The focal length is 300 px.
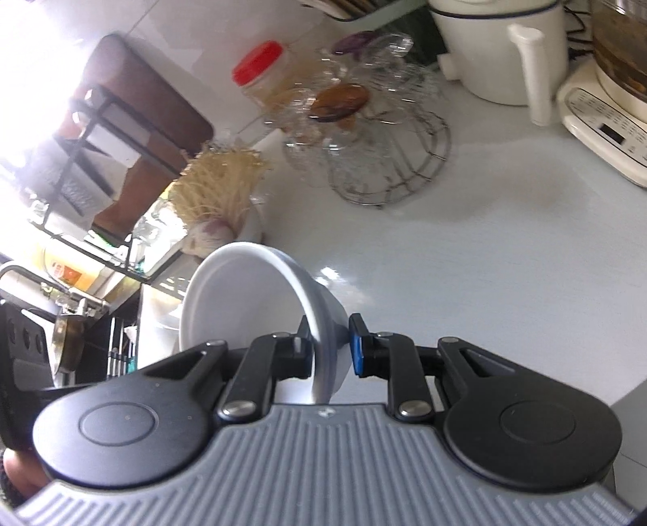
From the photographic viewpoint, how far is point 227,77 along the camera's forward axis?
441 millimetres

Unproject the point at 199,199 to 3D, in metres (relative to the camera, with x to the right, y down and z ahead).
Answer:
(-0.175, -0.067, 0.379)

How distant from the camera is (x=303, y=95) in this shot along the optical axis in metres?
0.284

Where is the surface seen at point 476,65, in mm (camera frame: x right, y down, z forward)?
(174, -215, 272)

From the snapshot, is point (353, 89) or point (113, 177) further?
point (113, 177)

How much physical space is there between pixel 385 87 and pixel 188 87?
37.0cm

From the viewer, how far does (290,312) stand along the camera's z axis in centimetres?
18.2

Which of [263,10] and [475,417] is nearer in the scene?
[475,417]

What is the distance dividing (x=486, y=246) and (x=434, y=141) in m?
0.151

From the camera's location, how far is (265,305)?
0.186m

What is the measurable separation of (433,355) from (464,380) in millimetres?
25

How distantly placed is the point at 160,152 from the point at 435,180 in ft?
1.366

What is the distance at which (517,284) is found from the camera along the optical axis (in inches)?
8.81

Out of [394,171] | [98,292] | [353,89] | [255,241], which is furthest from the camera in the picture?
[98,292]

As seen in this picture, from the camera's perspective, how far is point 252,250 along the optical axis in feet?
0.480

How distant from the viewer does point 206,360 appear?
0.254 feet

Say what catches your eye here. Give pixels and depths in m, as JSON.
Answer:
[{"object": "bowls", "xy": [251, 300], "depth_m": 0.184}]

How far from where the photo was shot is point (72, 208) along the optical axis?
1.290 feet
